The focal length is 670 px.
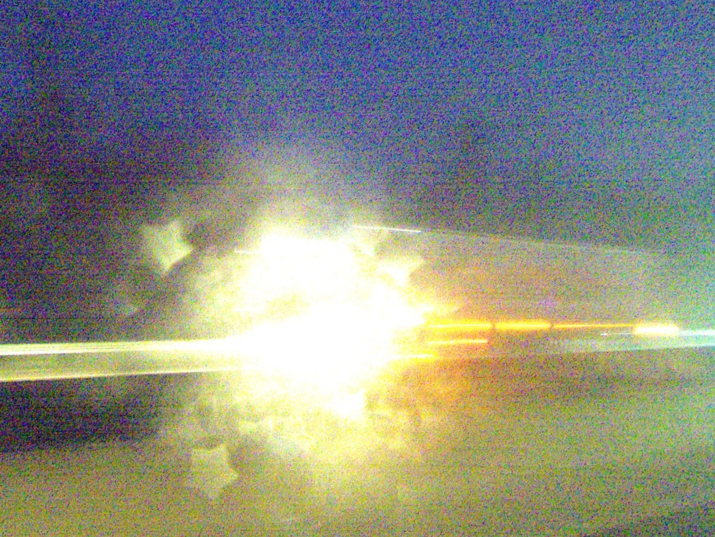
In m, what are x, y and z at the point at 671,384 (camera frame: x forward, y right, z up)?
(5.49, 2.44, -0.87)

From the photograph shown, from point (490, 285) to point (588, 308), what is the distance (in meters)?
5.20

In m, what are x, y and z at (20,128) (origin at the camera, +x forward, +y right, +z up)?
(28.66, -15.07, 6.05)

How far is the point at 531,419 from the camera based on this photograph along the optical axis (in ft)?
14.7

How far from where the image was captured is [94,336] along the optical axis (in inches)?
794

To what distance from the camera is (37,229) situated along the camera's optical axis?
109ft

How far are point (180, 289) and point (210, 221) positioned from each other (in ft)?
14.9

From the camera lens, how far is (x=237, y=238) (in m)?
30.1

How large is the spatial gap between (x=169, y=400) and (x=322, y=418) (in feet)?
3.45

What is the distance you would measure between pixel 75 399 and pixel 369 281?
16.1m

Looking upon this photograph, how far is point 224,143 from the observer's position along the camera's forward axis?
3145 cm

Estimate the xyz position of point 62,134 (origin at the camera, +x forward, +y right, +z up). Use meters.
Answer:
(32.38, -14.79, 6.44)

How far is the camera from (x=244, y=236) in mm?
28903

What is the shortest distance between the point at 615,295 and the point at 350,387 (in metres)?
24.0

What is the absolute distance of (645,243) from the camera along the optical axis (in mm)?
28132

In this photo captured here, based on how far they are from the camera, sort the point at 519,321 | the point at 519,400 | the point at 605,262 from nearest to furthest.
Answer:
the point at 519,400 → the point at 519,321 → the point at 605,262

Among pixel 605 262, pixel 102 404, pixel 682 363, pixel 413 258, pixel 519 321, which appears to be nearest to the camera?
pixel 102 404

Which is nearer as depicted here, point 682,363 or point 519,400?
point 519,400

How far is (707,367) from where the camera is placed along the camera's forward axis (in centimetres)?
656

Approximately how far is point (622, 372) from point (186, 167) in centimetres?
2527

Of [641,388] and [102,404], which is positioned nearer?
[102,404]

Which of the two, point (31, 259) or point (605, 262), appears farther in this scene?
point (31, 259)

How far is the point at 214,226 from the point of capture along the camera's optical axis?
29.0m
